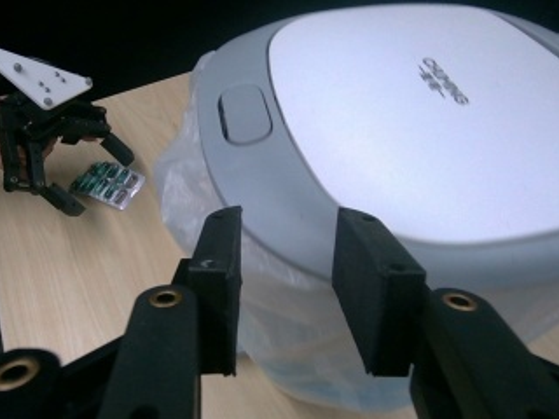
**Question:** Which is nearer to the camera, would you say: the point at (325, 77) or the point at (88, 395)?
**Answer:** point at (88, 395)

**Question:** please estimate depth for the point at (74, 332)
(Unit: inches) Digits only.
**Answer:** 13.6

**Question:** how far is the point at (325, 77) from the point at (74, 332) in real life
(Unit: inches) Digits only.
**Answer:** 12.8

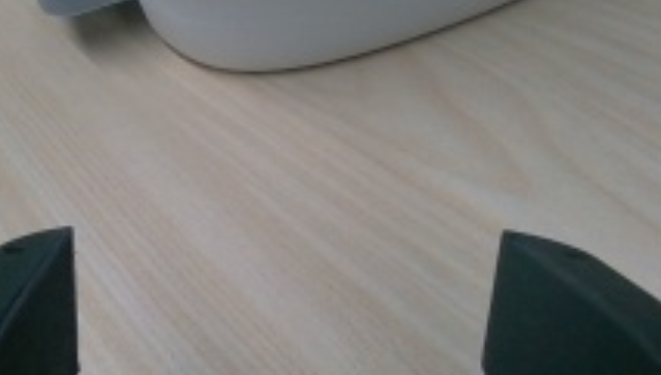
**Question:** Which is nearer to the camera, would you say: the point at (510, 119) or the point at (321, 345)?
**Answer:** point at (321, 345)

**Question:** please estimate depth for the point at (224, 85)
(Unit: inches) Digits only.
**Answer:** 8.6

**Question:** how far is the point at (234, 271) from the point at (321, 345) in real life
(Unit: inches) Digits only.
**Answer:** 1.2

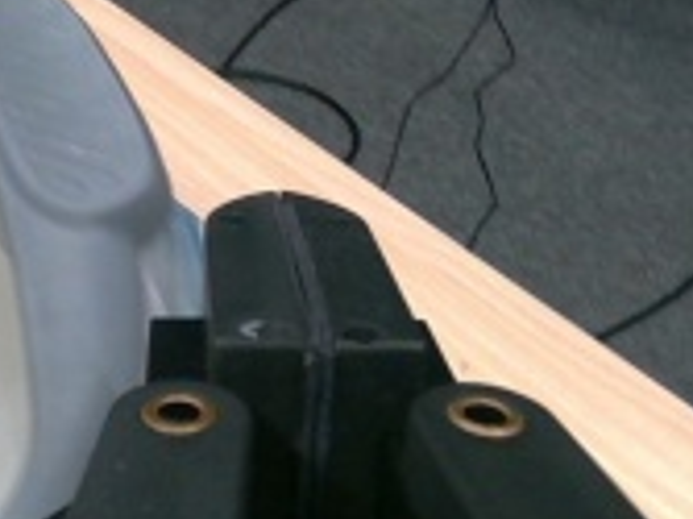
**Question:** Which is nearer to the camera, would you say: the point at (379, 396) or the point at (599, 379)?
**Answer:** point at (379, 396)

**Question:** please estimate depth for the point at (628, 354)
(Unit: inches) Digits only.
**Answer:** 49.9

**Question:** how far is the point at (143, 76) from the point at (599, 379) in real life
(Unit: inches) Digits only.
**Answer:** 11.6

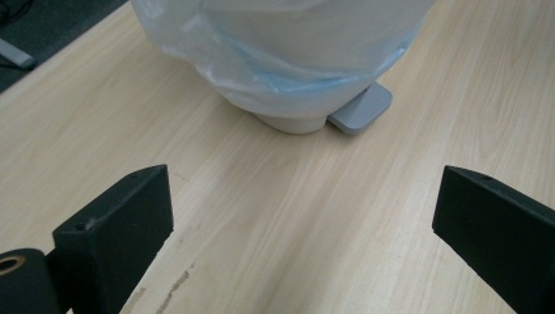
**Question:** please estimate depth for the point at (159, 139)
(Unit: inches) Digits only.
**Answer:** 12.2

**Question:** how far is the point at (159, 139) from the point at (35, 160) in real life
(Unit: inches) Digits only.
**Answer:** 5.2

